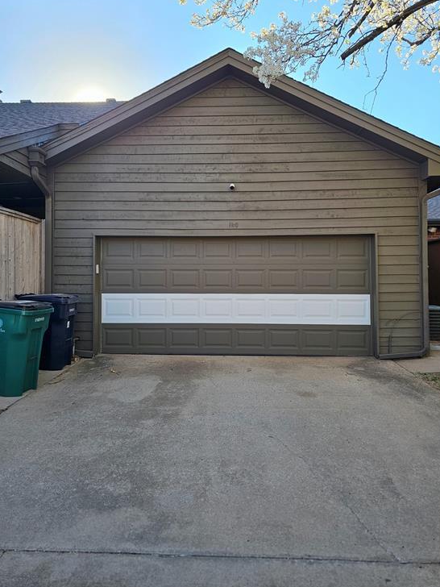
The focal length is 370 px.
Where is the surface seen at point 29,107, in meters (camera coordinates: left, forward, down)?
(4.57, 8.87, -4.46)

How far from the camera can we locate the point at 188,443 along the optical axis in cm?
326

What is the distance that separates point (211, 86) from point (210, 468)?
19.6 ft

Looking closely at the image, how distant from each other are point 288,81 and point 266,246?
264cm

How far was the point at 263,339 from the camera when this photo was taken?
6425 millimetres

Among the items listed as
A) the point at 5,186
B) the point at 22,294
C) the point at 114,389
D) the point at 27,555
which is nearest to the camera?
the point at 27,555

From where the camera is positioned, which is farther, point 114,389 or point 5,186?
point 5,186

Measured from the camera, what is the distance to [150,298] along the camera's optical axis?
647 cm

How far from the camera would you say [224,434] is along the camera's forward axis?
136 inches

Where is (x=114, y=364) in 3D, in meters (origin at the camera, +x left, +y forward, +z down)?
(1.66, 5.90, 1.12)

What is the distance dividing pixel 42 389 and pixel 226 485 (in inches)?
122

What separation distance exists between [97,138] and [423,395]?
20.3ft

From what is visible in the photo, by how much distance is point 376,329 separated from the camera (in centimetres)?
625

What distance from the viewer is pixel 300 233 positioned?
6.27 m

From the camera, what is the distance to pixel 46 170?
6288 mm

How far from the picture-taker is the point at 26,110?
8422 millimetres

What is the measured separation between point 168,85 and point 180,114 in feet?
1.68

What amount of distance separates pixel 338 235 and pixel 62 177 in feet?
15.9

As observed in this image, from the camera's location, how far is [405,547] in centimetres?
205

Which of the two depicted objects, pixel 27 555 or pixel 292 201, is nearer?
pixel 27 555

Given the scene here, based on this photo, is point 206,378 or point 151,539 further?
point 206,378

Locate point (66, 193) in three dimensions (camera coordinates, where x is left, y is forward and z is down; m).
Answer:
(2.64, 6.37, -1.73)

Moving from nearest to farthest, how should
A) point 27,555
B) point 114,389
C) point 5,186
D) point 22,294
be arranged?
1. point 27,555
2. point 114,389
3. point 22,294
4. point 5,186
